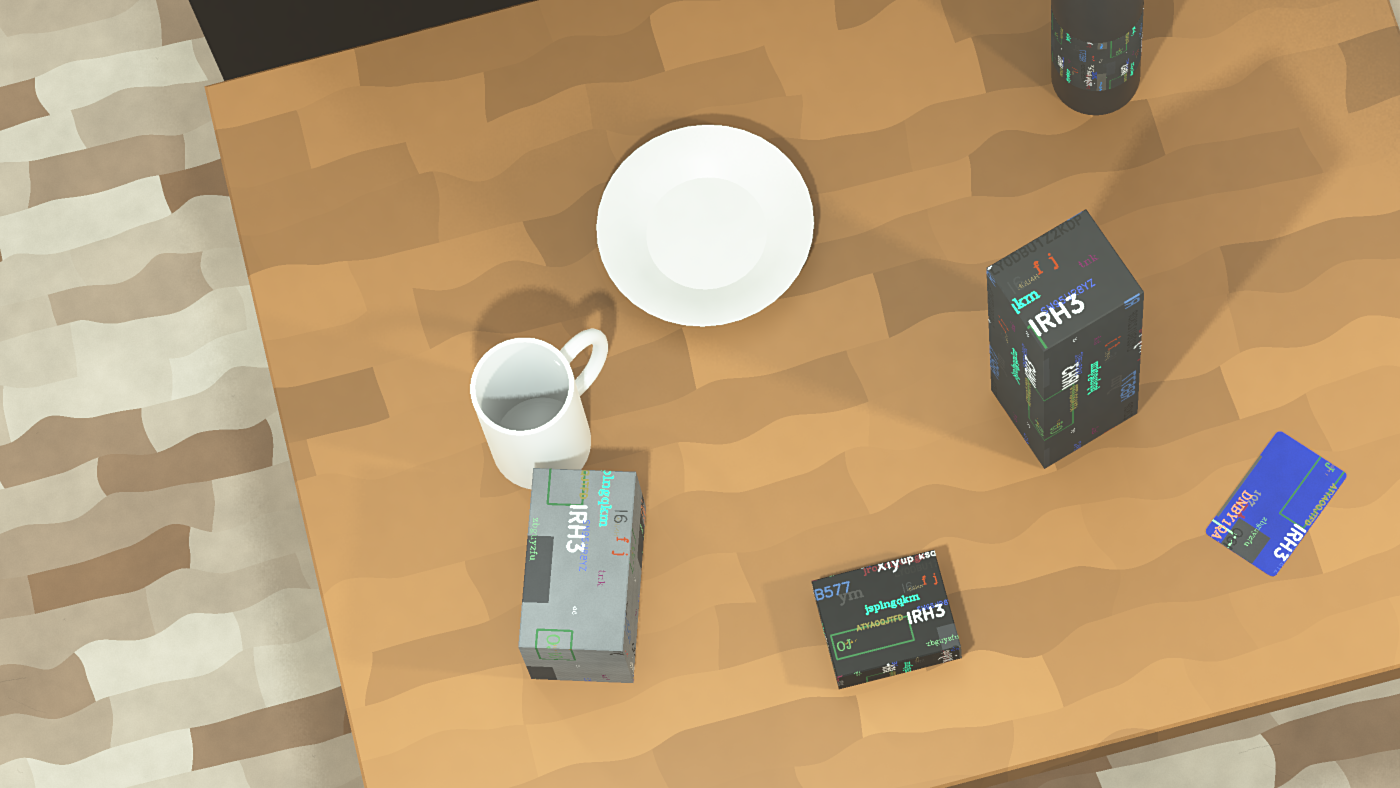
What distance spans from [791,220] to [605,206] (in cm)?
12.5

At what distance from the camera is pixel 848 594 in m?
2.704

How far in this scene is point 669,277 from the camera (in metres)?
2.814

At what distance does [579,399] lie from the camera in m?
2.717

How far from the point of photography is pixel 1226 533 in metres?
2.726

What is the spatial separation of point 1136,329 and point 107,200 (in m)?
1.312

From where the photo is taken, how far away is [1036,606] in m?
2.720

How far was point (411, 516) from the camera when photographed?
2.775 m

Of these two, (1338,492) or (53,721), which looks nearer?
(1338,492)

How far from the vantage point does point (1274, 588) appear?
8.897 ft

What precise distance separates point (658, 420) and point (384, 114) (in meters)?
0.295

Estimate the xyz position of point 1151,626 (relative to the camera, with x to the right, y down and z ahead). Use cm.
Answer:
(29.0, 14.9, 270.9)

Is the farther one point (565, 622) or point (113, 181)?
point (113, 181)

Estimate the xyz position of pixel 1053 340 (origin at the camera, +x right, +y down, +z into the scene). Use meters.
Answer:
(0.213, -0.032, 2.550)

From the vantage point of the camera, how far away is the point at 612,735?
2712 mm

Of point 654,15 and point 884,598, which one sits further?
point 654,15

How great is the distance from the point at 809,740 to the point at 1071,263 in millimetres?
364
